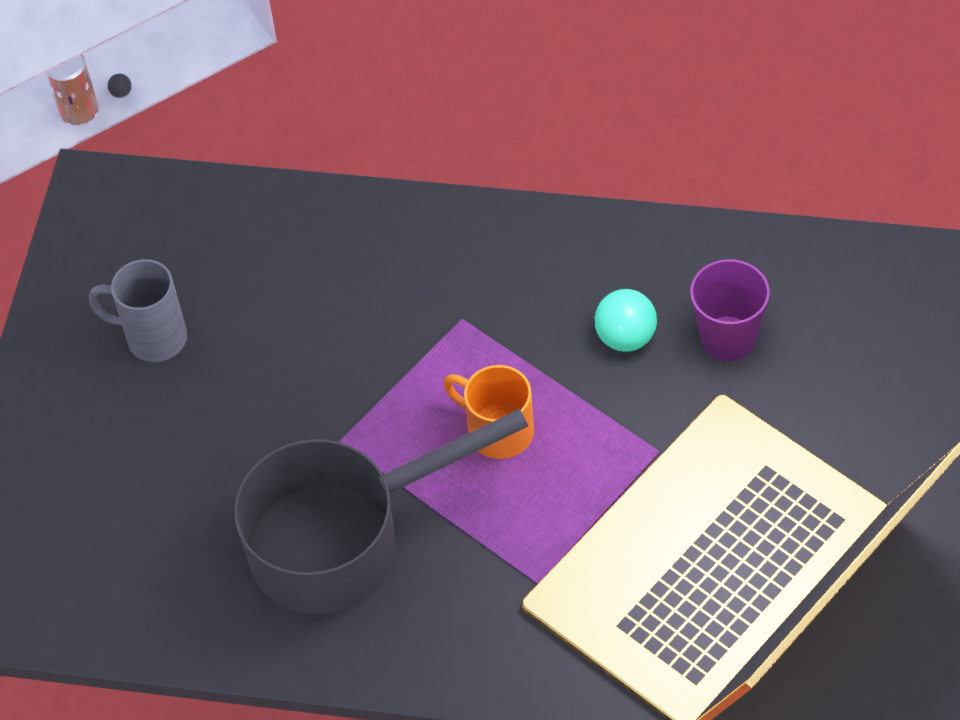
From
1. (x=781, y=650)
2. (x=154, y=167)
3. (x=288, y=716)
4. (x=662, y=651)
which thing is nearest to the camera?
(x=781, y=650)

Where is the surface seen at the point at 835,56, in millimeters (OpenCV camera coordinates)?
(582, -497, 4086)

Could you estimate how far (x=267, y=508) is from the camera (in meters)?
2.813

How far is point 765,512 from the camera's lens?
276.8cm

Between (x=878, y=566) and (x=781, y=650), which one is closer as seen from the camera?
(x=781, y=650)

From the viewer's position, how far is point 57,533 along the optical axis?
2820 mm

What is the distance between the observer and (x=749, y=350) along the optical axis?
2.894 m

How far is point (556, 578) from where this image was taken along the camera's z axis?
2738 mm

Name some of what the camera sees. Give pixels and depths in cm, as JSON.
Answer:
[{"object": "laptop", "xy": [714, 562], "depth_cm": 273.6}, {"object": "ball", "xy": [625, 320], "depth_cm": 285.6}]

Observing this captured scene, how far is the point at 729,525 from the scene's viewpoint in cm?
276.2

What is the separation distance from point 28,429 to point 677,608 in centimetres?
78.6

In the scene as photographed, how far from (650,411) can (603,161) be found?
1192 millimetres

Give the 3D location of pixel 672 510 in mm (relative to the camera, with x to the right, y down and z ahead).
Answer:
(214, 167, 2776)

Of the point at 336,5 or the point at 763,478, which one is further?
the point at 336,5

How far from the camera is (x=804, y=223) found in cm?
299.7

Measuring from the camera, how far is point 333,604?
8.949ft

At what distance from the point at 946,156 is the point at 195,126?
1.213m

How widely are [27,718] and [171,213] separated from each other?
2.812 ft
